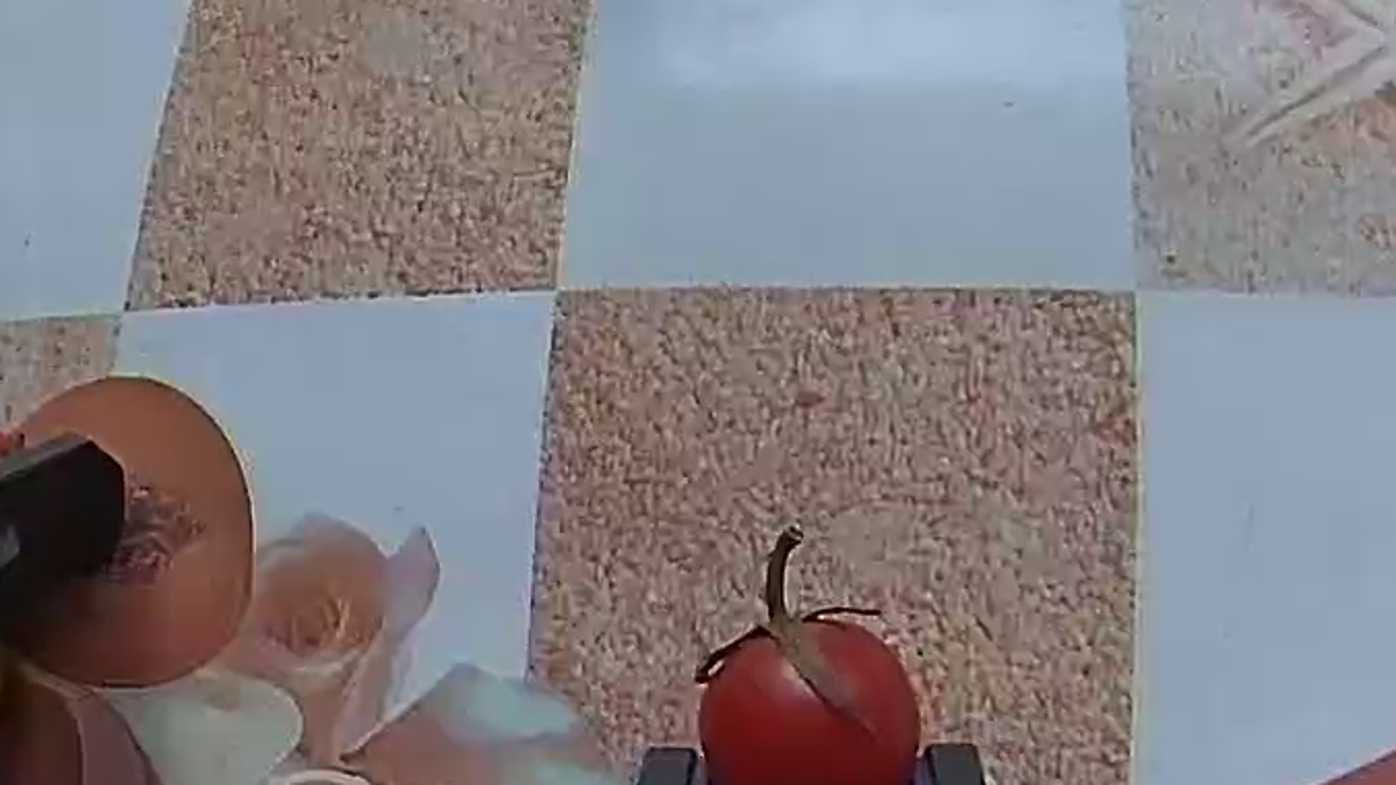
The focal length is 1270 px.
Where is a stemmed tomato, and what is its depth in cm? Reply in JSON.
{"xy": [808, 730], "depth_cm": 11.5}
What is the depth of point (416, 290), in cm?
14.9
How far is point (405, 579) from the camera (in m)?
0.14
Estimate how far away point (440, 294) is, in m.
0.15
